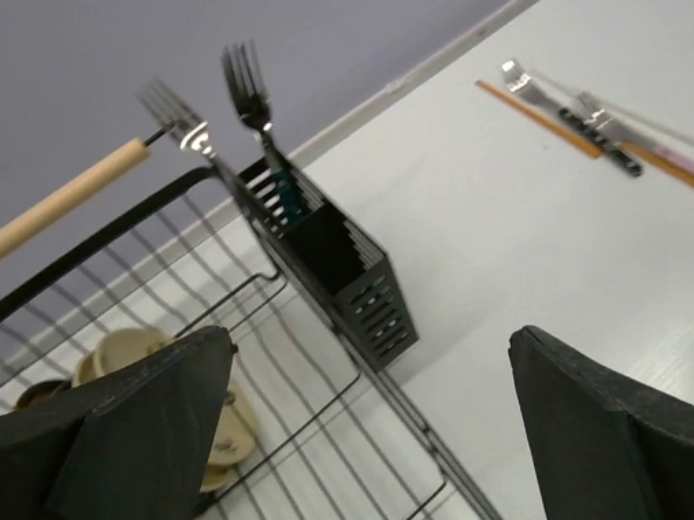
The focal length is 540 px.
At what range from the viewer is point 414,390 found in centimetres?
45.9

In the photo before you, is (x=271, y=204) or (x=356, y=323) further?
(x=271, y=204)

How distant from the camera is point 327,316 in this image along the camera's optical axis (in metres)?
0.416

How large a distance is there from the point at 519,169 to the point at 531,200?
0.045 meters

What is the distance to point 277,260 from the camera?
502mm

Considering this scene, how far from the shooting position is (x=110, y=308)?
2.032 feet

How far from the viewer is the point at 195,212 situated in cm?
66.8

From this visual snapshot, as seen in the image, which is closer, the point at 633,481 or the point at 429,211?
the point at 633,481

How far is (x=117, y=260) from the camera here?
0.641 metres

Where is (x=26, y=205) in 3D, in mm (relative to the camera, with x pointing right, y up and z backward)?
(-321, 54, -561)

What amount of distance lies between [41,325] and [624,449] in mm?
678

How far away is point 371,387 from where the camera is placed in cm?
47.1

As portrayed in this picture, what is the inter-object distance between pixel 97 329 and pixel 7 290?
10.2 centimetres

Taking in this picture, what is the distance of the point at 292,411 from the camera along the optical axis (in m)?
0.483

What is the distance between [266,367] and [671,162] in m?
0.436

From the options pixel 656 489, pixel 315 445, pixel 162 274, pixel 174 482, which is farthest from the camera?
pixel 162 274

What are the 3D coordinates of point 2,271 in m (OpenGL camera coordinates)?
(-0.363, -0.013, -0.588)

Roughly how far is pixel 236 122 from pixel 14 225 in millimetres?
273

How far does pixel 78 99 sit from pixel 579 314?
0.500 m

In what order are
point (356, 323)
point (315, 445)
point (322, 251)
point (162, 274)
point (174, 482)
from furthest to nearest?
point (162, 274), point (315, 445), point (322, 251), point (356, 323), point (174, 482)

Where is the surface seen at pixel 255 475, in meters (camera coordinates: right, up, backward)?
(-0.078, -0.185, -0.459)

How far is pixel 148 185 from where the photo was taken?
618 mm

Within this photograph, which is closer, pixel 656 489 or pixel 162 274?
pixel 656 489
